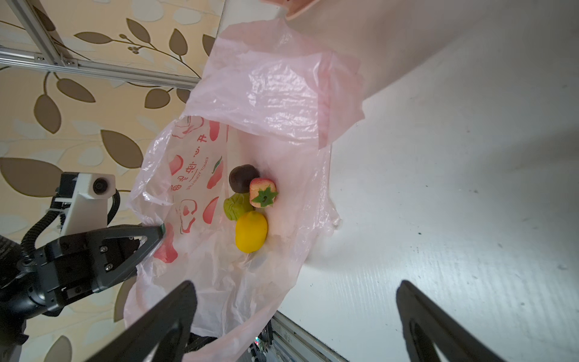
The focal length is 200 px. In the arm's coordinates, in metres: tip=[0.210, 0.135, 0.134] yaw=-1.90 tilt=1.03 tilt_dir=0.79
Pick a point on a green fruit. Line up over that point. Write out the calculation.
Green fruit: at (234, 208)
Spot straight below the gripper: (422, 233)
Gap right in the image ≈ -0.362 m
Gap up in the image ≈ -0.044 m, after correcting for the viewing angle (in raw pixels, the point is above the landing spot)
Image right, in the arm's axes = (cos(yaw), sin(yaw)) = (cos(-1.90), sin(-1.90)) = (-0.323, -0.946)
Image up, in the arm's axes = (-sin(yaw), cos(yaw)) = (0.946, -0.323)
Move = gap right × image right + gap up × image up = -0.362 × (-0.323, -0.946) + (-0.044) × (0.946, -0.323) = (0.075, 0.357) m
New position = tip + move = (0.210, 0.135) + (0.075, 0.357) = (0.285, 0.492) m
Length of the move = √(0.075² + 0.357²) = 0.365 m
Lined up to begin with (within 0.02 m)? 0.365 ≥ 0.02, so no
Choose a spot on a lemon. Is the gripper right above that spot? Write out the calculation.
Lemon: at (251, 231)
Spot straight below the gripper: (422, 233)
Gap right in the image ≈ -0.291 m
Gap up in the image ≈ -0.075 m
Image right, in the arm's axes = (cos(yaw), sin(yaw)) = (cos(-1.90), sin(-1.90)) = (-0.323, -0.946)
Image up, in the arm's axes = (-sin(yaw), cos(yaw)) = (0.946, -0.323)
Move = gap right × image right + gap up × image up = -0.291 × (-0.323, -0.946) + (-0.075) × (0.946, -0.323) = (0.023, 0.300) m
New position = tip + move = (0.210, 0.135) + (0.023, 0.300) = (0.233, 0.435) m
Length of the move = √(0.023² + 0.300²) = 0.301 m
Lined up (within 0.02 m)? 0.301 ≥ 0.02, so no
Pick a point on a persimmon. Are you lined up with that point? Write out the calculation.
Persimmon: at (263, 192)
Spot straight below the gripper: (422, 233)
Gap right in the image ≈ -0.243 m
Gap up in the image ≈ 0.003 m
Image right, in the arm's axes = (cos(yaw), sin(yaw)) = (cos(-1.90), sin(-1.90)) = (-0.323, -0.946)
Image up, in the arm's axes = (-sin(yaw), cos(yaw)) = (0.946, -0.323)
Move = gap right × image right + gap up × image up = -0.243 × (-0.323, -0.946) + 0.003 × (0.946, -0.323) = (0.081, 0.229) m
New position = tip + move = (0.210, 0.135) + (0.081, 0.229) = (0.291, 0.364) m
Length of the move = √(0.081² + 0.229²) = 0.243 m
Lined up (within 0.02 m)? 0.243 ≥ 0.02, so no
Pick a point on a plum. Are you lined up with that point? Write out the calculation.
Plum: at (243, 178)
Spot straight below the gripper: (422, 233)
Gap right in the image ≈ -0.319 m
Gap up in the image ≈ 0.021 m
Image right, in the arm's axes = (cos(yaw), sin(yaw)) = (cos(-1.90), sin(-1.90)) = (-0.323, -0.946)
Image up, in the arm's axes = (-sin(yaw), cos(yaw)) = (0.946, -0.323)
Move = gap right × image right + gap up × image up = -0.319 × (-0.323, -0.946) + 0.021 × (0.946, -0.323) = (0.123, 0.295) m
New position = tip + move = (0.210, 0.135) + (0.123, 0.295) = (0.333, 0.430) m
Length of the move = √(0.123² + 0.295²) = 0.320 m
Lined up (within 0.02 m)? 0.320 ≥ 0.02, so no
